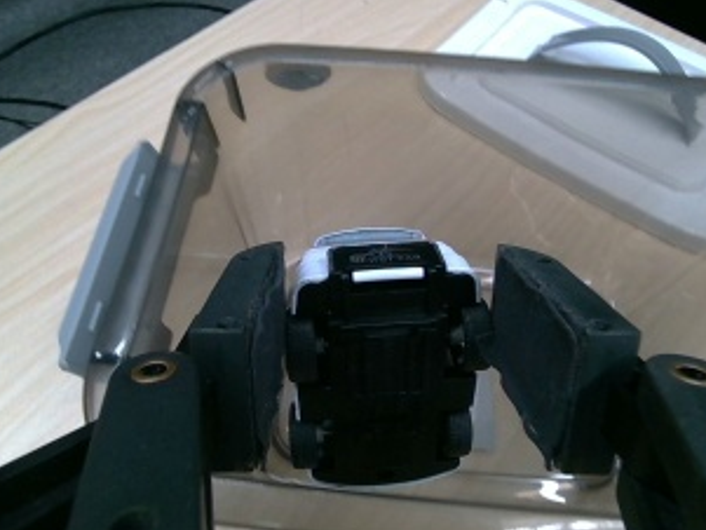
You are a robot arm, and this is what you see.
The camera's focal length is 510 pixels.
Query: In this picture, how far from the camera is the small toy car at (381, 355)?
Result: That's 10.0cm.
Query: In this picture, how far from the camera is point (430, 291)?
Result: That's 10.0cm.
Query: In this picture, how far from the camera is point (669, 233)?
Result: That's 30.9cm.
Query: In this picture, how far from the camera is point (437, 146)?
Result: That's 34.3cm.
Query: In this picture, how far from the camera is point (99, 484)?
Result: That's 5.0cm.
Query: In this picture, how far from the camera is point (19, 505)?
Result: That's 6.1cm.
